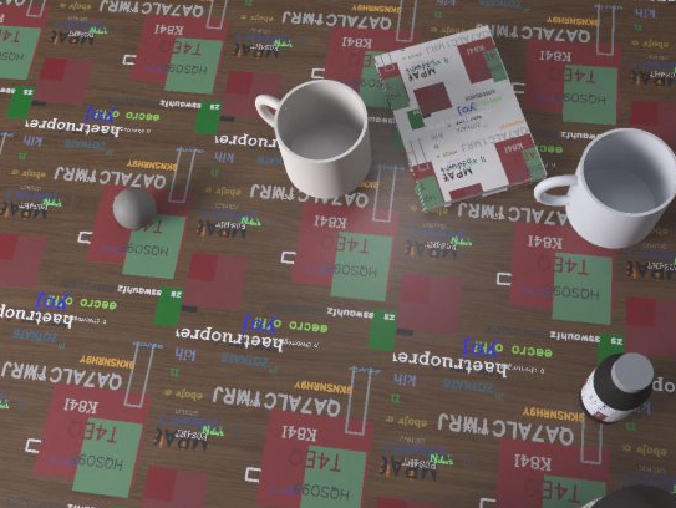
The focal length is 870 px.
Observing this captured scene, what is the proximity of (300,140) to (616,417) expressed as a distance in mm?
415

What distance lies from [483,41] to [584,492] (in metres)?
0.468

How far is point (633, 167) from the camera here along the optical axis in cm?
86.4

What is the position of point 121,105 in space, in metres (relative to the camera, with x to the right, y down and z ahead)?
(-0.237, -0.163, 0.953)

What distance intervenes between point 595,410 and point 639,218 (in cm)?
17.5

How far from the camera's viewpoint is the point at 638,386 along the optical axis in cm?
69.1

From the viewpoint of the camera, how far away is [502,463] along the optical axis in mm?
789

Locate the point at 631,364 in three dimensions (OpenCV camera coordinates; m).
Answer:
(0.234, 0.088, 0.698)

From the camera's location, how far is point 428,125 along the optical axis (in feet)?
2.952

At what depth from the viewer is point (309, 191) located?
2.907 ft

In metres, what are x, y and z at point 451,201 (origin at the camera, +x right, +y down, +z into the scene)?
(0.113, -0.053, 0.875)

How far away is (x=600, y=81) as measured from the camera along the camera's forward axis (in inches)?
36.08

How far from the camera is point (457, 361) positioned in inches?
32.47

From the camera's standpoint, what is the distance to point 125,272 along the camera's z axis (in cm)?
88.4

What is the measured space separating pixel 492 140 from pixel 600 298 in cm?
19.1

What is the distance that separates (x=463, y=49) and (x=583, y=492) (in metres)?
0.463

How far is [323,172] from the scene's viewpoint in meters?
0.837

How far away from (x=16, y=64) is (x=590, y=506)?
29.91 inches
